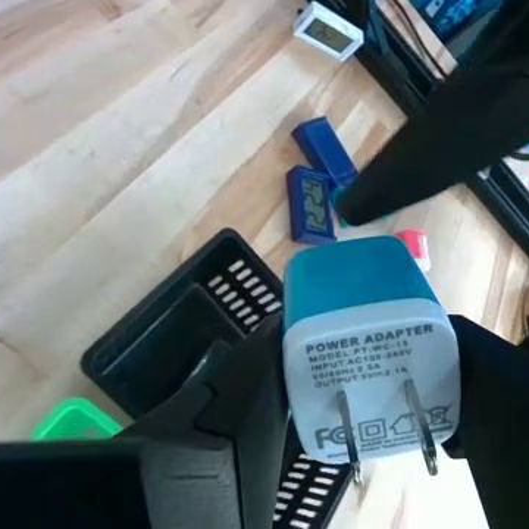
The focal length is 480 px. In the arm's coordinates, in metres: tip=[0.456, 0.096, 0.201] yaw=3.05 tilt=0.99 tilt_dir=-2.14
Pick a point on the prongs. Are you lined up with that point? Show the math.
Prongs: at (419, 422)
Going straight down, the gripper lands at: (131, 436)
Gap right in the picture: about -0.004 m
Gap up in the picture: about -0.019 m, after correcting for the viewing angle (in raw pixels, the point is above the landing spot)
Picture right, in the arm's axes = (cos(yaw), sin(yaw)) = (cos(3.05), sin(3.05)) = (-0.996, 0.091)
Picture up, in the arm's axes = (-sin(yaw), cos(yaw)) = (-0.091, -0.996)
Move = gap right * picture right + gap up * picture up = -0.004 * (-0.996, 0.091) + (-0.019) * (-0.091, -0.996) = (0.006, 0.019) m
Goal = tip + move = (0.456, 0.096) + (0.006, 0.019) = (0.462, 0.115) m
Distance to move = sqrt(0.006^2 + 0.019^2) = 0.01992 m
Lined up (within 0.02 m)? 0.01992 < 0.02, so yes
